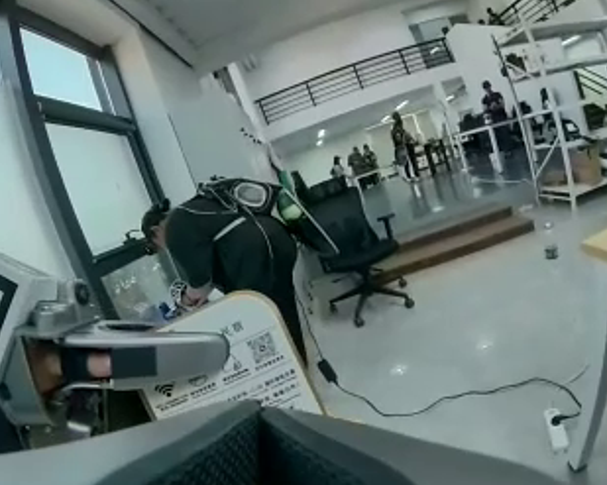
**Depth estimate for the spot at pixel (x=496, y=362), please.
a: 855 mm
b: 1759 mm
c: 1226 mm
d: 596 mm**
c

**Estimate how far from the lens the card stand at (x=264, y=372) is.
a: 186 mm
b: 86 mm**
a

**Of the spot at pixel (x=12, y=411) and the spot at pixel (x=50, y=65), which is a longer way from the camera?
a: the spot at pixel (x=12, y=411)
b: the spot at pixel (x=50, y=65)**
b

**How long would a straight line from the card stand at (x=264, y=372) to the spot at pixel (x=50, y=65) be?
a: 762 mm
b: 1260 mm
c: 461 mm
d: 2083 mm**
d

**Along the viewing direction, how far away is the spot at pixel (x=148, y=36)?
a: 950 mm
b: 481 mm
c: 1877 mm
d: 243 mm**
c

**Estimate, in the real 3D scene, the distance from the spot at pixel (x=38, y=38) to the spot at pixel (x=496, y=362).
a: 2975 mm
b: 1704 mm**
a

